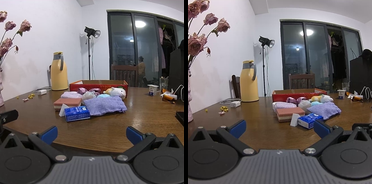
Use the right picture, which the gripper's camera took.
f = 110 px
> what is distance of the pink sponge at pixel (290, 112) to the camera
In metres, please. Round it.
0.38
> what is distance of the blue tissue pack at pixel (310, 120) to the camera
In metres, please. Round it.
0.31
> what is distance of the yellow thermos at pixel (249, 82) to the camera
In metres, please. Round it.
0.75
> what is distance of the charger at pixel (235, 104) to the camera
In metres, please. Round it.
0.61
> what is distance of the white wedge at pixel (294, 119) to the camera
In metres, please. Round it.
0.34
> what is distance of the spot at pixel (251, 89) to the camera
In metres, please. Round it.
0.76
